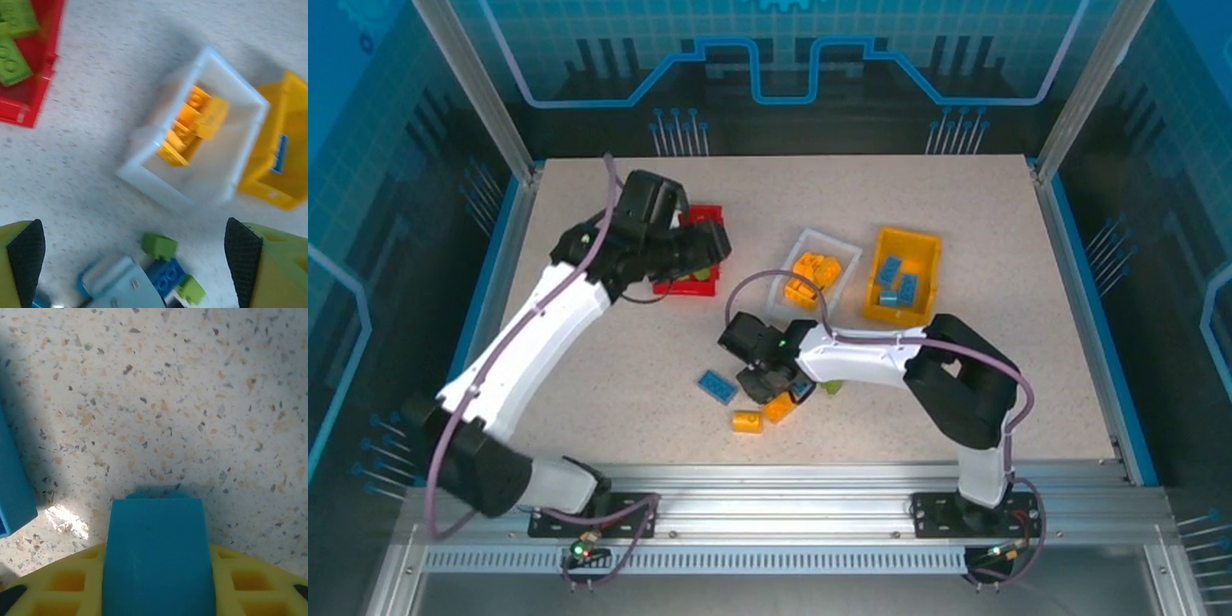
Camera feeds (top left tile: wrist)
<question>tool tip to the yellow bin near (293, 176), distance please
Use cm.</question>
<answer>43.7 cm</answer>
